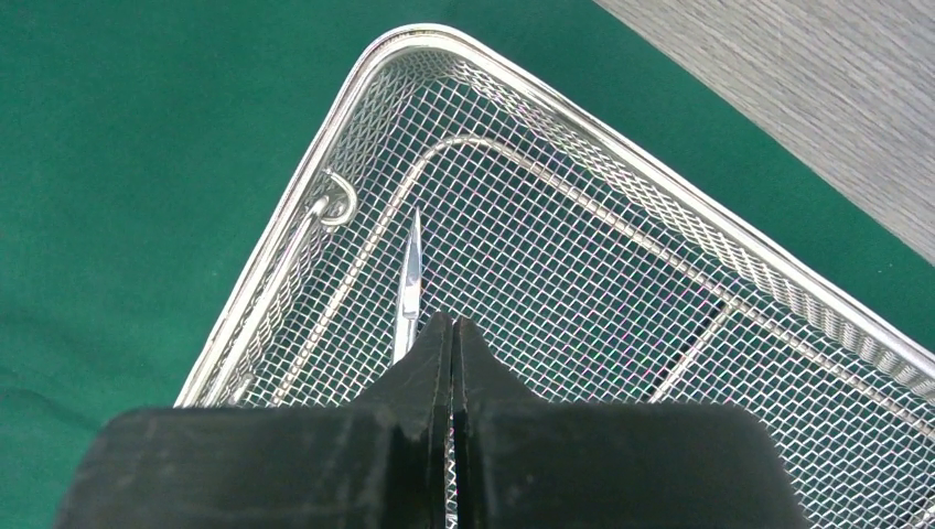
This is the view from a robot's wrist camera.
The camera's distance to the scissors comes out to 222 millimetres.
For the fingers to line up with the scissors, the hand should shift 20 millimetres to the left.
